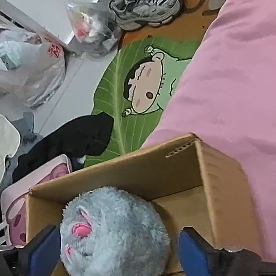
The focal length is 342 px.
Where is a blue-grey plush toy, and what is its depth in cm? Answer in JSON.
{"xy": [123, 252], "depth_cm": 23.3}
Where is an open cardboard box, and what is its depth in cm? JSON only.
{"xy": [218, 170], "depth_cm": 20.6}
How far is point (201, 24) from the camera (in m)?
0.925
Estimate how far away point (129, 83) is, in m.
1.024
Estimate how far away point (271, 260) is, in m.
0.230
